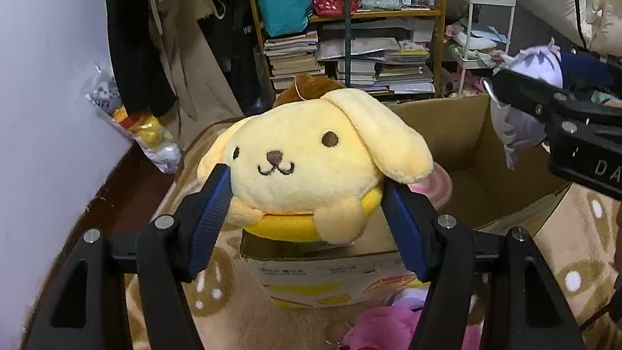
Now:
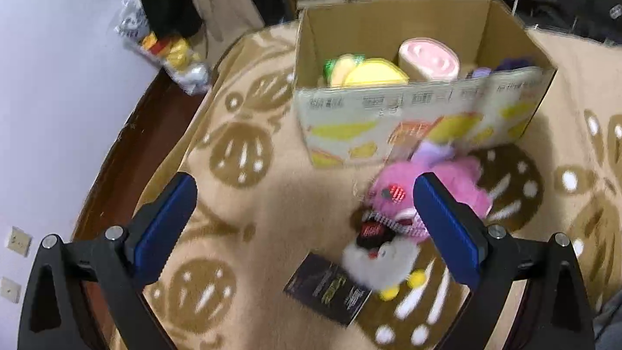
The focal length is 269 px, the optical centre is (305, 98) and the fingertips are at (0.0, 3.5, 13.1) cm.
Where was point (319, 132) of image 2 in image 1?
[278, 289]
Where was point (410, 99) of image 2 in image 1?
[391, 262]
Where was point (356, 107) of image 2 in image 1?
[320, 273]
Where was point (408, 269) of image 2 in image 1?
out of view
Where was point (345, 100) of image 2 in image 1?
[306, 269]
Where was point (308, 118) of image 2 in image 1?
[262, 279]
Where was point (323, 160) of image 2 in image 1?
[288, 304]
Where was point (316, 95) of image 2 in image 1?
[269, 264]
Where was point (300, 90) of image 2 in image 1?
[249, 258]
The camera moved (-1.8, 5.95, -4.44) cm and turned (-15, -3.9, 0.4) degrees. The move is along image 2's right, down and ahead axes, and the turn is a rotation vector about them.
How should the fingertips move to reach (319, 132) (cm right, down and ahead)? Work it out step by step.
Same point in image 1: (278, 289)
Lens distortion: too large to triangulate
Depth by eye ≈ 22.7 cm
Right of the camera = (x - centre x) * depth / focal length = (319 - 305) * 22.7 / 269 = 1.2 cm
Down from the camera = (y - centre y) * depth / focal length = (132 - 98) * 22.7 / 269 = 2.9 cm
Offset = (right, down, depth) - fingertips = (1.2, 2.9, 22.7) - (0.0, 3.5, 13.1) = (1.2, -0.6, 9.6) cm
Between the fingers? no
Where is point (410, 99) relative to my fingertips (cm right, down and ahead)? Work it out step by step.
Same point in image 1: (391, 262)
Lens distortion: too large to triangulate
Depth by eye ≈ 19.1 cm
Right of the camera ≈ 7.9 cm
Down from the camera ≈ 0.1 cm
Offset = (right, down, depth) - fingertips = (7.9, 0.1, 19.1) - (0.0, 3.5, 13.1) = (7.9, -3.4, 6.0) cm
Between the fingers? no
